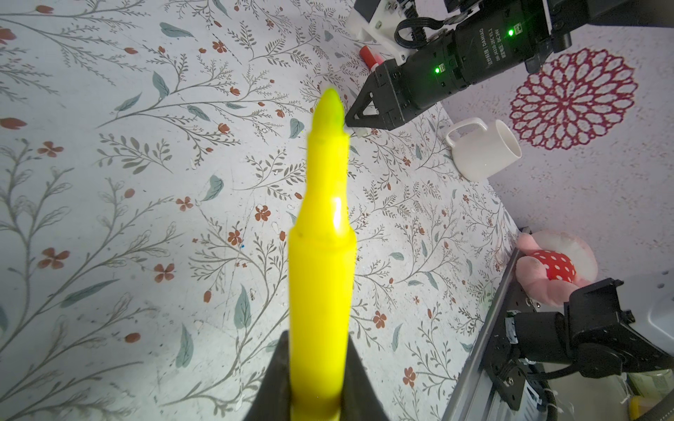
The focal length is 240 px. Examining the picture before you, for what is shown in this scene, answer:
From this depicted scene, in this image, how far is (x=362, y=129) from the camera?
0.37 meters

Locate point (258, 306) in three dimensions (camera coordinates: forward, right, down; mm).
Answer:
(205, -51, 80)

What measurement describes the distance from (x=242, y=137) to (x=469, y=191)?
1.494 feet

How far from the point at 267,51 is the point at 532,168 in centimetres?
60.3

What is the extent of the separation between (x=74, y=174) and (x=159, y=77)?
0.381ft

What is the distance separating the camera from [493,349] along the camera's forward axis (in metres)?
0.33

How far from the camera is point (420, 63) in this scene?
248mm

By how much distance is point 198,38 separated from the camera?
272mm

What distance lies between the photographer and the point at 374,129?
0.39 meters

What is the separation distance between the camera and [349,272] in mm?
54

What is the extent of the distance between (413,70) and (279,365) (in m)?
0.28

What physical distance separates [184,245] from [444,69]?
0.937 feet

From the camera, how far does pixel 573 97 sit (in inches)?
18.02

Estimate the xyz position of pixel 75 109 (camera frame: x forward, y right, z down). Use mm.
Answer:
(187, -192, -74)

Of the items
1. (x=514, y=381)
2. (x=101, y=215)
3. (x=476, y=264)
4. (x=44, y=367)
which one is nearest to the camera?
(x=44, y=367)

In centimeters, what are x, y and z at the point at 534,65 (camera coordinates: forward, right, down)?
(20.2, 18.6, -11.4)

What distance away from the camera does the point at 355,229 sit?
29.1 centimetres

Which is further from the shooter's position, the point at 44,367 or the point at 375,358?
the point at 375,358

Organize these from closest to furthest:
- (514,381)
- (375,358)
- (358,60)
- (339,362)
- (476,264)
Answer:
(339,362) < (375,358) < (514,381) < (476,264) < (358,60)

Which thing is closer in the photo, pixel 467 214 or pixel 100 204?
pixel 100 204

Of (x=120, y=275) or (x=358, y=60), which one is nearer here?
(x=120, y=275)

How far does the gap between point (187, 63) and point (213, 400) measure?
0.29 m

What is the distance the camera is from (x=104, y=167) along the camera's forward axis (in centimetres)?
18.4
